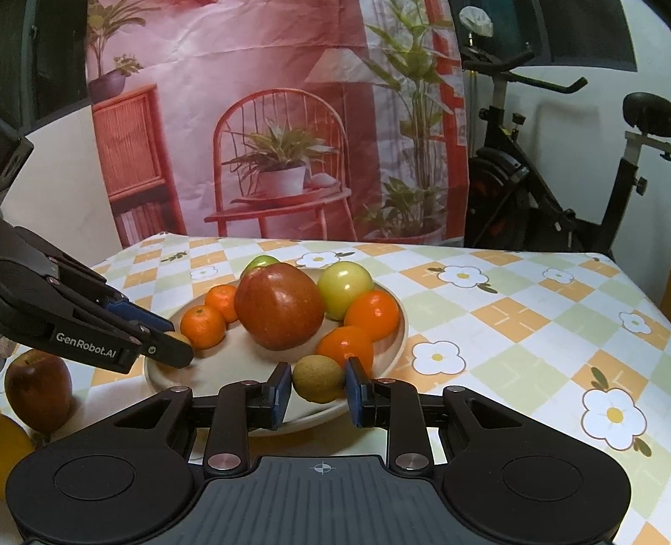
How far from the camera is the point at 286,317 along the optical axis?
211 mm

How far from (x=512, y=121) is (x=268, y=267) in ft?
3.843

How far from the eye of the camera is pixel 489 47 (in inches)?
47.01

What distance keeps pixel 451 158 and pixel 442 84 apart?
0.285m

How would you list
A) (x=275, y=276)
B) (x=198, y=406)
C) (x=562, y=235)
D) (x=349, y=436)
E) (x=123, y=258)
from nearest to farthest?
(x=198, y=406), (x=349, y=436), (x=275, y=276), (x=123, y=258), (x=562, y=235)

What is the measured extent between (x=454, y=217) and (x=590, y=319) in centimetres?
102.7

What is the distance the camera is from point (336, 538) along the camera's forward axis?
36 millimetres

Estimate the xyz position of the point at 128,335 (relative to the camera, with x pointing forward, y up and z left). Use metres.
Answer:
(0.133, -0.030, 0.103)

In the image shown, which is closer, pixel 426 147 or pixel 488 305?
pixel 488 305

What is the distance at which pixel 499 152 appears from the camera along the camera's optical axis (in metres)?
1.057

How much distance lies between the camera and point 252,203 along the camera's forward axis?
910 millimetres

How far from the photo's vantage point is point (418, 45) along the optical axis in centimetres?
88.2

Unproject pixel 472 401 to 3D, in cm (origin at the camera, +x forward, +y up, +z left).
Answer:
(8.1, -3.7, -4.0)

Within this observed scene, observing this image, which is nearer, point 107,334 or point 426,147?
point 107,334

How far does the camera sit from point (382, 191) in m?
1.054

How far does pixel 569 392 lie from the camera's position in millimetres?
157

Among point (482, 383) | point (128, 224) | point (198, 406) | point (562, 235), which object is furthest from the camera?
point (562, 235)

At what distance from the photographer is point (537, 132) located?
109.9 centimetres

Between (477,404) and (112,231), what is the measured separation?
1.305m

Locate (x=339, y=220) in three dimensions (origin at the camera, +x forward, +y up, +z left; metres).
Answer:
(1.031, 0.170, -0.013)

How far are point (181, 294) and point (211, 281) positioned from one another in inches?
1.65

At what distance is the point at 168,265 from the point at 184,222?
459mm
